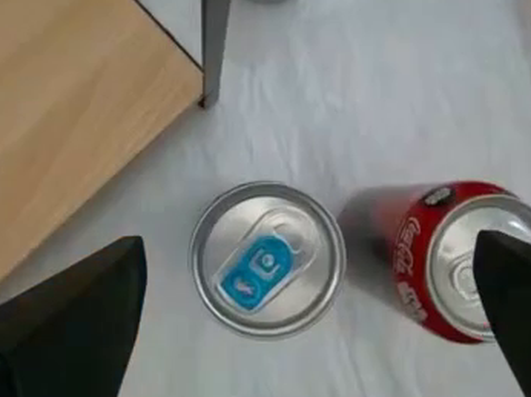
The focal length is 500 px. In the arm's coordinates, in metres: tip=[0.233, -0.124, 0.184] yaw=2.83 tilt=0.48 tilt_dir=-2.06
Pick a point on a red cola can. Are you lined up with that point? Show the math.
Red cola can: at (421, 221)
Spot straight below the gripper: (277, 256)
Gap right in the image ≈ 0.058 m
Gap up in the image ≈ 0.012 m
Image right, in the arm's axes = (cos(yaw), sin(yaw)) = (cos(2.83), sin(2.83)) = (-0.952, 0.307)
Image up, in the arm's axes = (-sin(yaw), cos(yaw)) = (-0.307, -0.952)
Move = gap right · image right + gap up · image up = 0.058 · (-0.952, 0.307) + 0.012 · (-0.307, -0.952) = (-0.059, 0.006) m
Target = tip + move = (0.233, -0.124) + (-0.059, 0.006) = (0.174, -0.118) m
Distance to move = √((-0.059)² + 0.006²) = 0.059 m
Lined up (within 0.02 m)? 0.059 ≥ 0.02, so no
